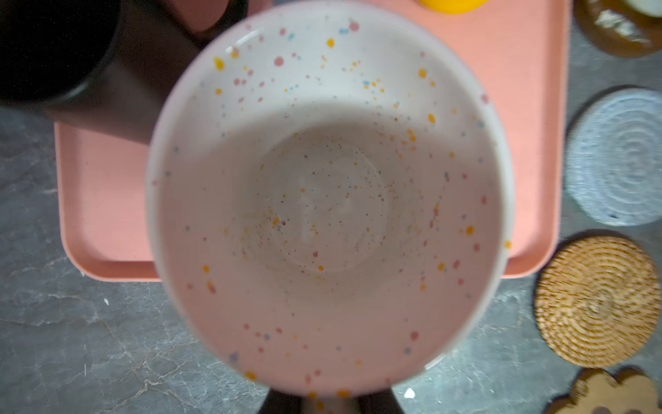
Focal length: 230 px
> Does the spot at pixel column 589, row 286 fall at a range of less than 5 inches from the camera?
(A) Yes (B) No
(B)
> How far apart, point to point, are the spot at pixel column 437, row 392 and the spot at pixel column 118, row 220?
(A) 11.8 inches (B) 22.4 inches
(A)
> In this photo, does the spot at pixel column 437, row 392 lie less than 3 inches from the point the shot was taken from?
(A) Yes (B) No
(B)
